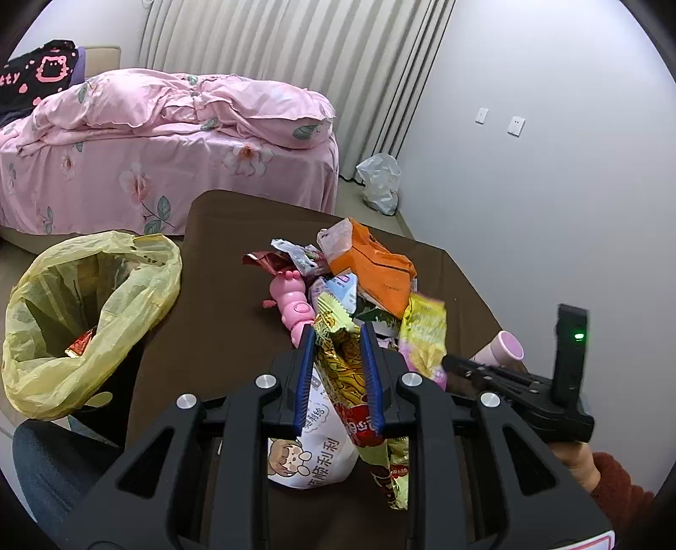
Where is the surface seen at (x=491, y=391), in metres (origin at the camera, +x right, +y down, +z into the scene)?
(0.123, 0.096, 0.161)

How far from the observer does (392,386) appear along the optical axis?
77 millimetres

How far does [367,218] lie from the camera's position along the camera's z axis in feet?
5.84

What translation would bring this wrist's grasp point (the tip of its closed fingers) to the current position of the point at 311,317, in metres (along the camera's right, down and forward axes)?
(-0.023, 0.011, 0.117)

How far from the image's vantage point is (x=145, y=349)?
0.558 ft

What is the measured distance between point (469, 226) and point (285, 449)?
1.24 metres

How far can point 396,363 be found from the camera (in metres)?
0.09

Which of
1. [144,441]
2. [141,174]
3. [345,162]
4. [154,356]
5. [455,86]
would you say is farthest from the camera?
[345,162]

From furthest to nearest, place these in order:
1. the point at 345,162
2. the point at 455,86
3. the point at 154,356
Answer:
the point at 345,162 > the point at 455,86 > the point at 154,356

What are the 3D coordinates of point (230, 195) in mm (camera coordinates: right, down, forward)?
(-187, -133, 424)

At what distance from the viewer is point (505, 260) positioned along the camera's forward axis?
861 millimetres

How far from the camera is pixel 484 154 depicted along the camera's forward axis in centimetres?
102.8

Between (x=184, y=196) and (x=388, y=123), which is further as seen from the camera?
(x=388, y=123)

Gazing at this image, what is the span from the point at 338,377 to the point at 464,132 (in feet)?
5.12

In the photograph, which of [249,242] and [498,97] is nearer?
[249,242]

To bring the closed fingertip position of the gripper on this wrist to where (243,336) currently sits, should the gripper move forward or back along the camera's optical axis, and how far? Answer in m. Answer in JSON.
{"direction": "forward", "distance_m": 0.094}

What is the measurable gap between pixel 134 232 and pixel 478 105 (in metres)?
1.65

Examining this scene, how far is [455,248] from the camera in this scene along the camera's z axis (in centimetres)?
120.5

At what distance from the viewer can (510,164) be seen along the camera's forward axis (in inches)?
33.52

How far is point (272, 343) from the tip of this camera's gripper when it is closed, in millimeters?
122

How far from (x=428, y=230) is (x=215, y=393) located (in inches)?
59.41

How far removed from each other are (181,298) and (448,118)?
1794 millimetres

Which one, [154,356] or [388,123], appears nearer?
[154,356]

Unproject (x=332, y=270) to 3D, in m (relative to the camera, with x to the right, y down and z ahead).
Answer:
(-0.003, 0.001, 0.270)

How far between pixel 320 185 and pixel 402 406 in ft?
1.78

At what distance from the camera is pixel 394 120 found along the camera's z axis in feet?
6.52

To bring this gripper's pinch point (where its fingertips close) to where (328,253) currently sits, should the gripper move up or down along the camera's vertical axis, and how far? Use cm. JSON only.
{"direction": "up", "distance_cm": 5.2}
